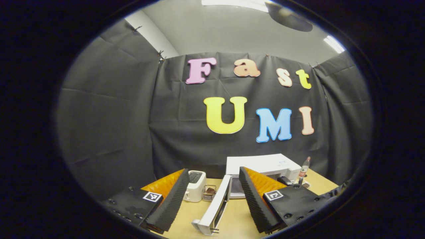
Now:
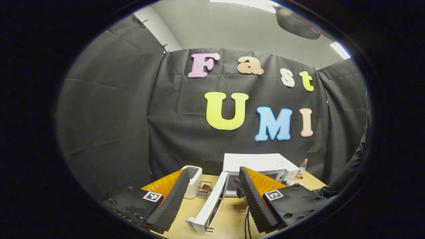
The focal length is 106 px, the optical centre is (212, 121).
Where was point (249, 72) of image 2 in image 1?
[246, 75]
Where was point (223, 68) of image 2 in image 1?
[220, 72]
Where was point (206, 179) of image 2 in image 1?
[210, 183]
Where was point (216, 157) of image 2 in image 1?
[219, 161]
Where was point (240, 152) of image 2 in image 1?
[242, 154]
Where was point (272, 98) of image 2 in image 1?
[270, 99]
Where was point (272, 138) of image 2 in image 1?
[273, 138]
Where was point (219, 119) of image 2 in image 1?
[219, 124]
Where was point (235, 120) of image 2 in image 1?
[235, 124]
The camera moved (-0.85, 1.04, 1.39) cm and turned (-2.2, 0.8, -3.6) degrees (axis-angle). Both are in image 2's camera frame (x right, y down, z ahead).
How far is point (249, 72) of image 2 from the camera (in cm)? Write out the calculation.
Same point in image 1: (246, 75)
Lens distortion: too large to triangulate
Estimated depth ~ 86.3 cm
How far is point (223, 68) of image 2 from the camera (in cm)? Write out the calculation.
Same point in image 1: (220, 72)
Lens distortion: too large to triangulate
Estimated depth ~ 88.2 cm
